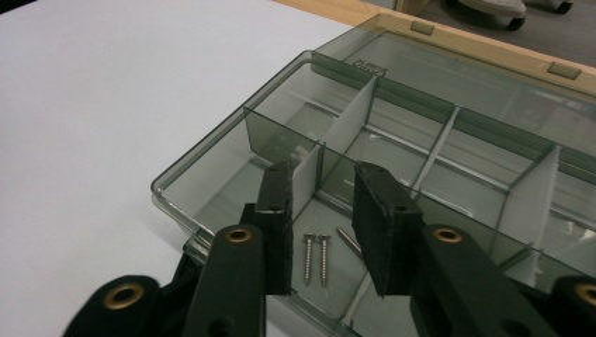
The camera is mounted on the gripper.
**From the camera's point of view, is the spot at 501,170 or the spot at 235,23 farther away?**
the spot at 235,23

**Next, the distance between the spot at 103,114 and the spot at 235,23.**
151 millimeters

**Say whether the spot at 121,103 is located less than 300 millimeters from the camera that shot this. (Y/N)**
Y

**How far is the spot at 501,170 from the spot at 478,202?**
28 millimeters

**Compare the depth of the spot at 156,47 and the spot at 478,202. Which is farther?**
the spot at 156,47

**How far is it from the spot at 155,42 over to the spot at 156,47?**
8 millimeters

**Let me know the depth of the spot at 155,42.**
277 millimeters

